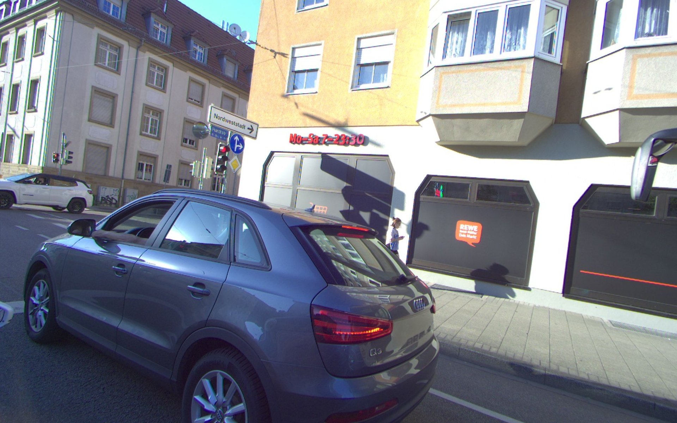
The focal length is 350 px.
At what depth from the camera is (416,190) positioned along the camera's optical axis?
9515mm

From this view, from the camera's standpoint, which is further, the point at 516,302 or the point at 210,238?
the point at 516,302

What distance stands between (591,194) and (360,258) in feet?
24.2

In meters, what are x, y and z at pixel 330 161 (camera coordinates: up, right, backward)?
(1.82, -0.30, -10.99)

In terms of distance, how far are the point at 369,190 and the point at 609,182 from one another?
567 centimetres

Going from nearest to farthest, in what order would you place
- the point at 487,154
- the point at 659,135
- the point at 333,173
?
1. the point at 659,135
2. the point at 487,154
3. the point at 333,173

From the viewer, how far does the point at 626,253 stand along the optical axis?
7303 mm

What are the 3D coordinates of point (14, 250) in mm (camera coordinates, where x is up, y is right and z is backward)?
(-590, -6653, -7123)

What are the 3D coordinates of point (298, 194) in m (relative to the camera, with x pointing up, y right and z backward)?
(0.83, -1.37, -11.48)

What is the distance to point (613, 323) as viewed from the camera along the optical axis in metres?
7.18

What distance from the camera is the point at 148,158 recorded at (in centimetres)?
2641

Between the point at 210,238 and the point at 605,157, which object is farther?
the point at 605,157

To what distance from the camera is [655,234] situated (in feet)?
23.2

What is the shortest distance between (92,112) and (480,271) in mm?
25810

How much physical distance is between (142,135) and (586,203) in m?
27.4

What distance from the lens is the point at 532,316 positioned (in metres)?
6.80

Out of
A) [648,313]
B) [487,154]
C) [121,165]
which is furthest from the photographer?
[121,165]

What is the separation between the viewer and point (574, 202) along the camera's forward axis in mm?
7724

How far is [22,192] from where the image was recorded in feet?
47.5

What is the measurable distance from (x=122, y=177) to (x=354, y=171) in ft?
69.9

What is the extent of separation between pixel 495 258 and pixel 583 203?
7.18 ft

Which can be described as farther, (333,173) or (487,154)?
(333,173)

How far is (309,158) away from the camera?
11386mm
